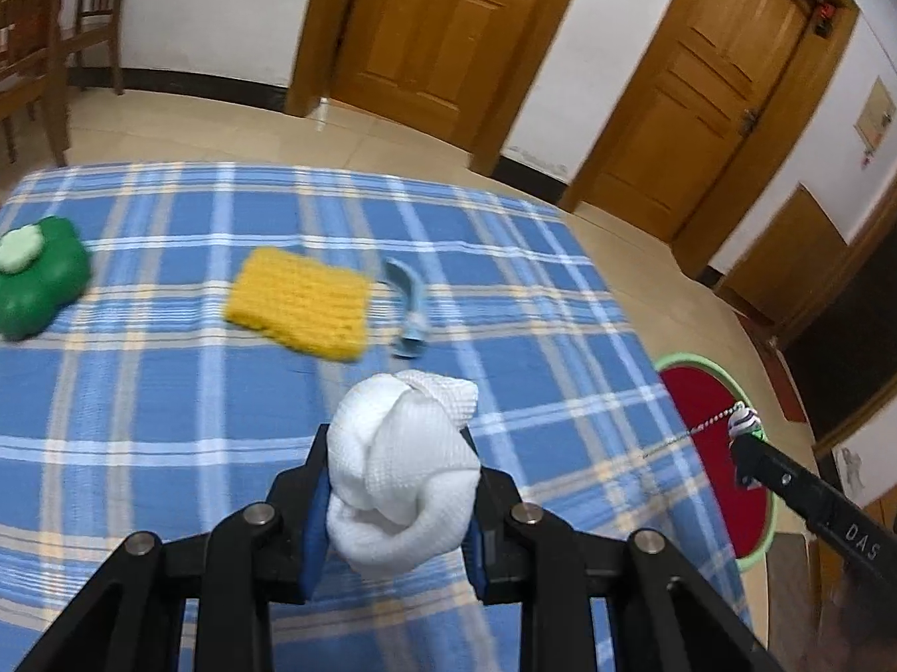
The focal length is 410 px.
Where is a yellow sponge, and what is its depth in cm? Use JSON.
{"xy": [309, 305], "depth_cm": 22.6}
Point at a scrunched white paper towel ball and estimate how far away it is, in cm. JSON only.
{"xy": [405, 473], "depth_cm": 8.4}
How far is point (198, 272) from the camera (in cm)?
23.7
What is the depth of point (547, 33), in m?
1.201
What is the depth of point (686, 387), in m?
0.391
